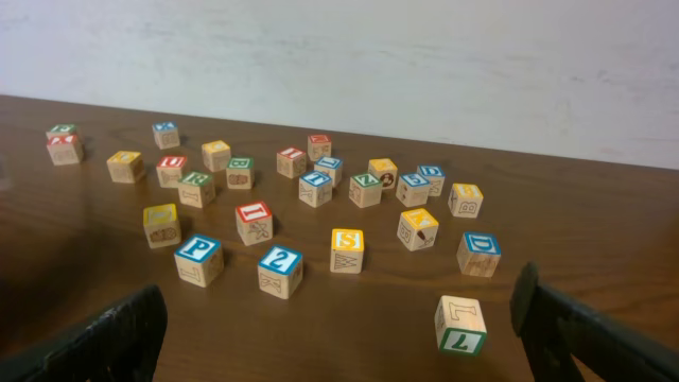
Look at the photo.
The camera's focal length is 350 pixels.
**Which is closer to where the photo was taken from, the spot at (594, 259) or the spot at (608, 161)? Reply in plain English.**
The spot at (594, 259) is nearer.

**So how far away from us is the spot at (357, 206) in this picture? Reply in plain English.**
The camera is 0.428 metres from the spot at (357, 206).

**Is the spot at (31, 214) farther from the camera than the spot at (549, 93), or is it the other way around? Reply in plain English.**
The spot at (549, 93) is deeper.

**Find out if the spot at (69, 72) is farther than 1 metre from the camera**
Nope.

